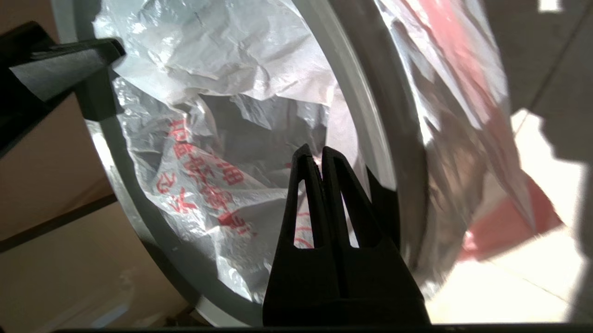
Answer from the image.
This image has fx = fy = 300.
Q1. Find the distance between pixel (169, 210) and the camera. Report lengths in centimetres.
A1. That's 23.6 centimetres.

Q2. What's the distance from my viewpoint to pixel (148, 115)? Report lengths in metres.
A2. Roughly 0.232 metres.

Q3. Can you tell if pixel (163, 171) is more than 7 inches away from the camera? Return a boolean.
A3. True

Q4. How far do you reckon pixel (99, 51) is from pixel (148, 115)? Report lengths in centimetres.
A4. About 5.4 centimetres.

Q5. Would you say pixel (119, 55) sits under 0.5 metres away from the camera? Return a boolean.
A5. True

